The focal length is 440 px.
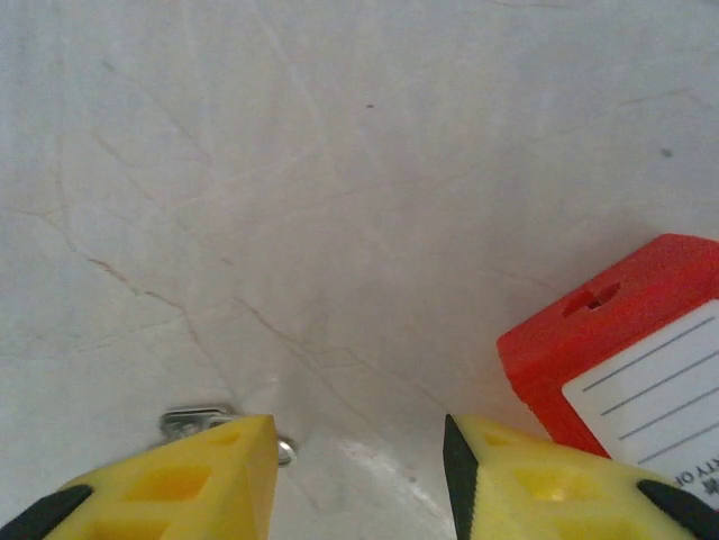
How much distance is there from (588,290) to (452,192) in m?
0.03

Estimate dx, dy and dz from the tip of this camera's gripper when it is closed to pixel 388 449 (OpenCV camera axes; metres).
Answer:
(0.006, 0.006, 0.009)

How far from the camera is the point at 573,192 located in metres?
0.08

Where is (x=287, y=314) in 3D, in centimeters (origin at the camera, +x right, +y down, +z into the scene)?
(-1.5, 1.0, 10.1)

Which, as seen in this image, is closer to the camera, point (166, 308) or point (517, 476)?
point (517, 476)

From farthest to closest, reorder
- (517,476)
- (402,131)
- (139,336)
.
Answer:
(139,336) → (402,131) → (517,476)

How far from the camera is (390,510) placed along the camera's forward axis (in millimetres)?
104

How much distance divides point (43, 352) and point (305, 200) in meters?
0.09

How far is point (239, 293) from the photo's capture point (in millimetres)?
103

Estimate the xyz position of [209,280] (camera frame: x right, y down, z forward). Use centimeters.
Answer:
(-3.4, 0.2, 10.4)

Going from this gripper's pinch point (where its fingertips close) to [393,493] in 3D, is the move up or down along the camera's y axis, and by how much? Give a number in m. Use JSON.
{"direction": "down", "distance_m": 0.017}

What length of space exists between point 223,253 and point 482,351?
6.2 cm

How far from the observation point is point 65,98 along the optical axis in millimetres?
104

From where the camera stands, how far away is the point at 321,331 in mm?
100

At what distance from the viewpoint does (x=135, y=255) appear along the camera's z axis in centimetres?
10.7

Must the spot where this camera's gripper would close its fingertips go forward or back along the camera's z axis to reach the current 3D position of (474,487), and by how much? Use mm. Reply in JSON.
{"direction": "back", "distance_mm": 21}

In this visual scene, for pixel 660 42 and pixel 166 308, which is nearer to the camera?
pixel 660 42

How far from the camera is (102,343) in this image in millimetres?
114

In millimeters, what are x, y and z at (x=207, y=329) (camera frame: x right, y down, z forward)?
(-36, 14, 107)

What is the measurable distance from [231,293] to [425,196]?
5.0cm

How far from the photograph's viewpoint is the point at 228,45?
94 millimetres

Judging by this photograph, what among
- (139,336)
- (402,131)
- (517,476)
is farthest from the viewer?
(139,336)

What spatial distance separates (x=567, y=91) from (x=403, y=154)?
3.2cm

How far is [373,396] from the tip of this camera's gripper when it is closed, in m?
0.01

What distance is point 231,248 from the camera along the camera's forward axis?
0.333 feet

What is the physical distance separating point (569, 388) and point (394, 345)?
37 mm

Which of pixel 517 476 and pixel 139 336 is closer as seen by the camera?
pixel 517 476
